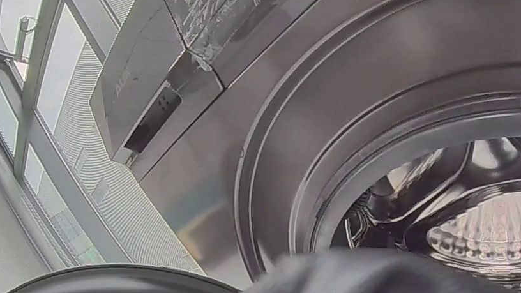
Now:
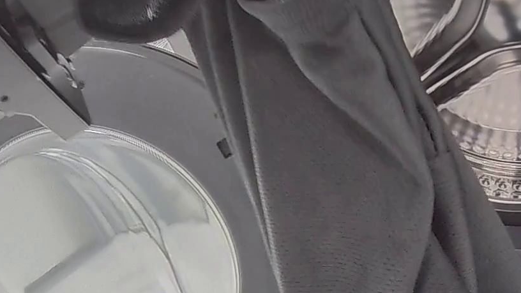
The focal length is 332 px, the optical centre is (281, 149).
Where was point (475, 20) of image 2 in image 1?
[464, 157]
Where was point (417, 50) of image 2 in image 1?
[409, 182]
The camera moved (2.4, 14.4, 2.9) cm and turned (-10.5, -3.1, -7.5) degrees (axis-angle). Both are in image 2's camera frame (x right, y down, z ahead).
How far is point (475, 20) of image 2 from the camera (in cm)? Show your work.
Match in image 1: (464, 157)
Lens distortion: too large to triangulate
Depth by eye ≈ 39.9 cm
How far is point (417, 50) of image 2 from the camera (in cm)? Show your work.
Match in image 1: (409, 182)
Lens distortion: too large to triangulate
Depth by eye ≈ 49.2 cm
